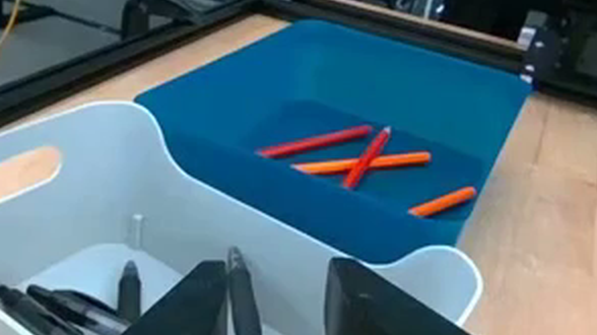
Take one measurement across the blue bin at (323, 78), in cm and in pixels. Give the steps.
Real size ≈ 20.7 cm
Edges: (215, 61), (482, 189)
Apparent size = √((482 − 215)² + (189 − 61)²) = 296 px
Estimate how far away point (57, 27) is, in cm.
321.8
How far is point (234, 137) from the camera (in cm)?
48.0
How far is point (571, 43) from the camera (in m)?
0.646
